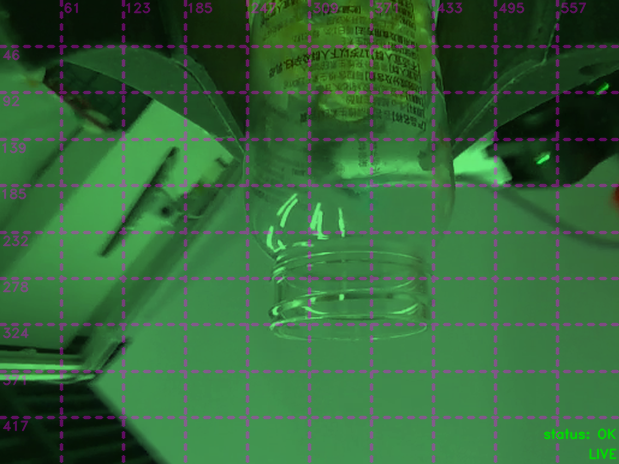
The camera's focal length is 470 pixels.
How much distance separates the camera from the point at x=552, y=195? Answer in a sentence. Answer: Looking through the camera, the point at x=552, y=195 is about 81.1 cm away.
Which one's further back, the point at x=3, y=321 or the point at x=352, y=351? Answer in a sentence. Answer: When the point at x=3, y=321 and the point at x=352, y=351 are compared by camera distance, the farther is the point at x=3, y=321.
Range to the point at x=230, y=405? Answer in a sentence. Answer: The z-distance from the camera to the point at x=230, y=405 is 82.3 cm.
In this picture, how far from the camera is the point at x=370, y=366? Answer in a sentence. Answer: The range from the camera to the point at x=370, y=366 is 78.4 cm.
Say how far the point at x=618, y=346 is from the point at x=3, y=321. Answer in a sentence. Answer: The Euclidean distance from the point at x=618, y=346 to the point at x=3, y=321 measures 321.0 cm.
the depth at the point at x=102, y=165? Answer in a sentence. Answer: The depth of the point at x=102, y=165 is 284.3 cm.
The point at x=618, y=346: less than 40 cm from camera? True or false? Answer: False
